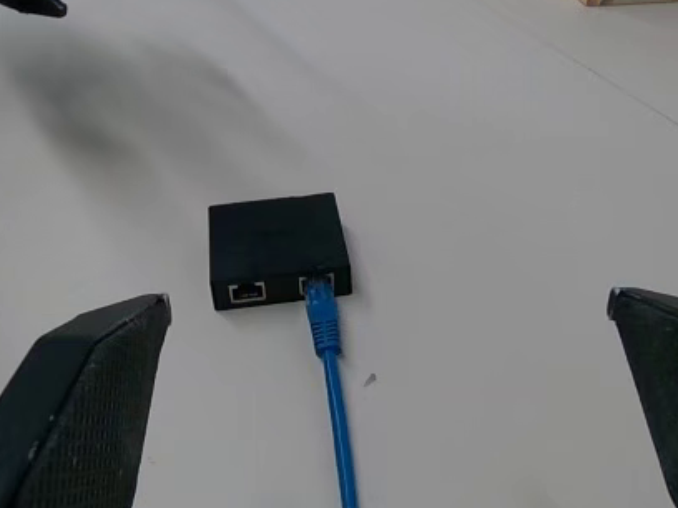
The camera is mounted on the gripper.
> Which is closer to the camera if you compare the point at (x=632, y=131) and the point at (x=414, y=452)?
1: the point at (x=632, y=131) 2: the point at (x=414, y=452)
2: the point at (x=414, y=452)
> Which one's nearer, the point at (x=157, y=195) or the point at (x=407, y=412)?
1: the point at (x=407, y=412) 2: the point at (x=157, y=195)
1: the point at (x=407, y=412)
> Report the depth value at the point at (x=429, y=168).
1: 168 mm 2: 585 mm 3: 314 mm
3: 314 mm
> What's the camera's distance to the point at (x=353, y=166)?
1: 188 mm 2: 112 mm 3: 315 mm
3: 315 mm
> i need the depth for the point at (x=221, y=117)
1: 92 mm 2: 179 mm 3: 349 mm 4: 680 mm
3: 349 mm
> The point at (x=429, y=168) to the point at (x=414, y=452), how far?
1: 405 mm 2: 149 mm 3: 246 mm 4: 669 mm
2: 149 mm
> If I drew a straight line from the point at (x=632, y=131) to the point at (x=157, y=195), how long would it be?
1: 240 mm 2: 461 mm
1: 240 mm
